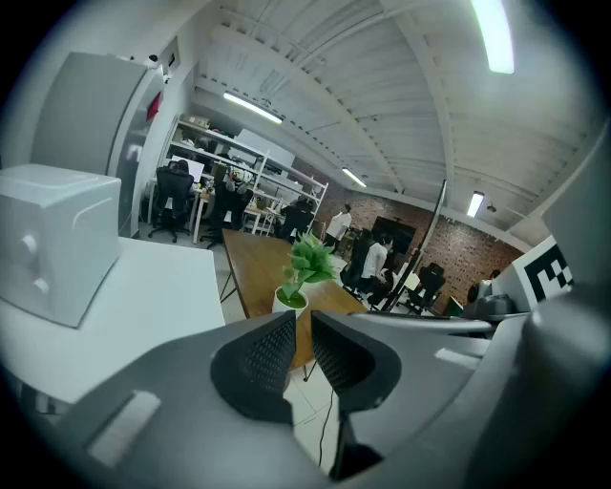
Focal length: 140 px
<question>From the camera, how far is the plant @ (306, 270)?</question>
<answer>Depth: 0.38 m.</answer>
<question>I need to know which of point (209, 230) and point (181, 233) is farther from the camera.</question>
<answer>Point (209, 230), it's more distant.</answer>
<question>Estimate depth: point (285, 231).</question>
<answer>Estimated at 2.59 m.</answer>
